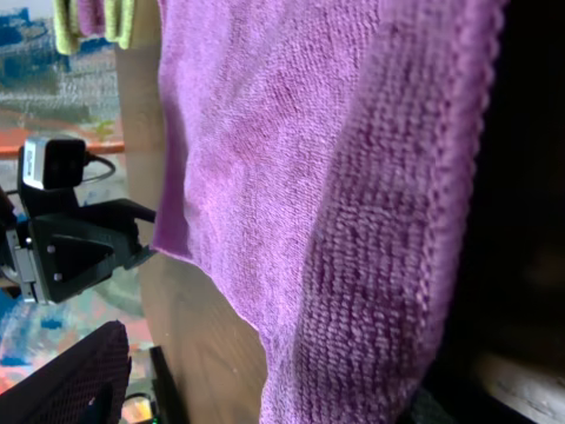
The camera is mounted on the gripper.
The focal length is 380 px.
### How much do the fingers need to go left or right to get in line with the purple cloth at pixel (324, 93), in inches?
right: 0.9

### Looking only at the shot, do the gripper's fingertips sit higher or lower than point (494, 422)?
higher

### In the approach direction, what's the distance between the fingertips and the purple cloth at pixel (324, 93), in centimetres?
4.2

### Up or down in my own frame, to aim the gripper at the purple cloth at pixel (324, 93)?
up

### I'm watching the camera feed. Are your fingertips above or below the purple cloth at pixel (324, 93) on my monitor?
below

